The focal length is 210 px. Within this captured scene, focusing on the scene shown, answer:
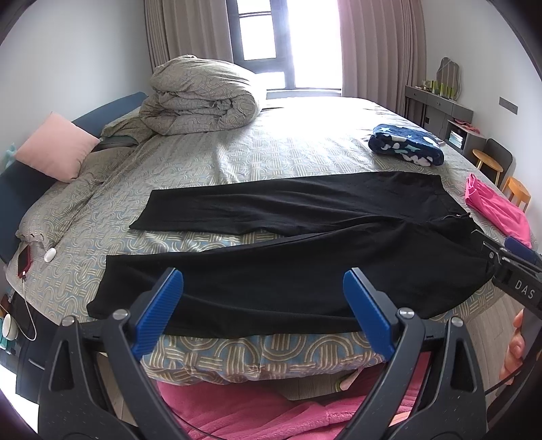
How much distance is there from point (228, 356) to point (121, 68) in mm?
2177

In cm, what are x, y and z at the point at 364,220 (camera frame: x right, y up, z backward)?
(20.0, -0.6, -37.6)

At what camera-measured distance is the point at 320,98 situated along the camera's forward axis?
1395 mm

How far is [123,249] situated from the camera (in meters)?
0.394

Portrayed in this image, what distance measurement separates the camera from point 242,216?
436 mm

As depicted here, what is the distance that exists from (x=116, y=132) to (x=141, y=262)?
3.196 ft

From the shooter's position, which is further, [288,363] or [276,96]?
[276,96]

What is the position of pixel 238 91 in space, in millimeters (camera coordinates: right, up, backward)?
(-110, 577, -834)

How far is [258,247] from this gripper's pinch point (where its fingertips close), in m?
0.225

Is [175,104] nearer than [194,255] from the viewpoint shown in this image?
No

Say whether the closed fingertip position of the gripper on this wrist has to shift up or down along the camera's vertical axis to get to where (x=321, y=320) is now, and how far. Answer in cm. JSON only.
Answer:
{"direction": "down", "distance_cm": 9.8}

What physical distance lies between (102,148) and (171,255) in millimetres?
939

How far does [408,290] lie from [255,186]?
0.401m

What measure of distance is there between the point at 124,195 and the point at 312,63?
257.2cm

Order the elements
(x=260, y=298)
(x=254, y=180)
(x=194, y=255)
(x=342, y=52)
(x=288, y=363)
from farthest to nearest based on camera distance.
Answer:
(x=342, y=52)
(x=254, y=180)
(x=194, y=255)
(x=260, y=298)
(x=288, y=363)

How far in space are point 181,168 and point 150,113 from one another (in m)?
0.600

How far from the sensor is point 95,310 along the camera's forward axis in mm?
265

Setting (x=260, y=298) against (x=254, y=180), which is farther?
(x=254, y=180)

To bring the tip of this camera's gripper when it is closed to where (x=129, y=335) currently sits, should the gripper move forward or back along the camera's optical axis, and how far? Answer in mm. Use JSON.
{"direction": "back", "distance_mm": 68}

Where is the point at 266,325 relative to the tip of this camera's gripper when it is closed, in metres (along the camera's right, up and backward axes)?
(0.006, -0.106, -0.116)

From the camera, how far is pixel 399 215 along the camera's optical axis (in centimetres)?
38.1

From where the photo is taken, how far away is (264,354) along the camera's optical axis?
0.228m

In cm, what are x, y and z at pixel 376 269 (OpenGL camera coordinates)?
(18.8, -8.6, -29.9)

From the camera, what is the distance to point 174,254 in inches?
14.12

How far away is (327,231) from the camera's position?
37.7cm

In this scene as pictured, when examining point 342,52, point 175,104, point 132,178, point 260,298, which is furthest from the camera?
point 342,52

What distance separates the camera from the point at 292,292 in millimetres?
294
